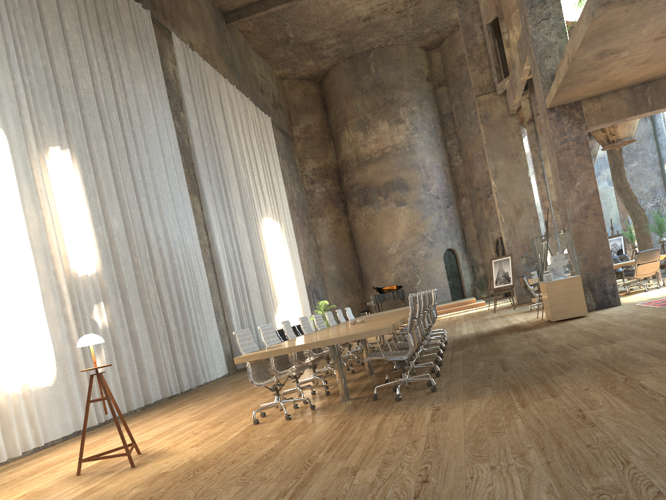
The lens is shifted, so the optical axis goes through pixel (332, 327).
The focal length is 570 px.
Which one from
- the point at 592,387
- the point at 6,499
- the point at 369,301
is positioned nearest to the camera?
the point at 592,387

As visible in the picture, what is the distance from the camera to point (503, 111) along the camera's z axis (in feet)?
56.8

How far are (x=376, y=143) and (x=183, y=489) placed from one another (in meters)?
22.7

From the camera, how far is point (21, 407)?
7.28 metres

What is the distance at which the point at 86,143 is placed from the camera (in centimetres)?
977

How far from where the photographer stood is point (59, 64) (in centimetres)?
950

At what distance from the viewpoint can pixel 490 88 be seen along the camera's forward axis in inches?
687

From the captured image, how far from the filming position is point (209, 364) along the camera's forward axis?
12587 millimetres

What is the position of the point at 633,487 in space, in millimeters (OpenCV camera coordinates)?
(1297, 692, 2464)

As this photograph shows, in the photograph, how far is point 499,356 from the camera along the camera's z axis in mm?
7343

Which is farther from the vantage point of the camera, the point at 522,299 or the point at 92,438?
the point at 522,299

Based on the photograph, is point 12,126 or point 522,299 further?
point 522,299

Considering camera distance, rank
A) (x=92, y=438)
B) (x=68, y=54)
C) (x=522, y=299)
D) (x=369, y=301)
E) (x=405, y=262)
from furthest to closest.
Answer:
(x=369, y=301) → (x=405, y=262) → (x=522, y=299) → (x=68, y=54) → (x=92, y=438)

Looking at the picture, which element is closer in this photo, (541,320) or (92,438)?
(92,438)

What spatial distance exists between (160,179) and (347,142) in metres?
14.9

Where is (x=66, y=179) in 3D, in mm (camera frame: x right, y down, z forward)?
(-4254, -2361, 9128)

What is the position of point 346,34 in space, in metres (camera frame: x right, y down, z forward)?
(0.53, -11.55, 22.59)

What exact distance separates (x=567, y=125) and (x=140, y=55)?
8992 millimetres

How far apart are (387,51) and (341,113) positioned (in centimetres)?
315

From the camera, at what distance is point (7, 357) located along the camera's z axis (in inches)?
285

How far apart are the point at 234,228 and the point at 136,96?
4.65m

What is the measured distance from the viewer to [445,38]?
24.9m

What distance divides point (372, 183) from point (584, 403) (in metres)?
21.9
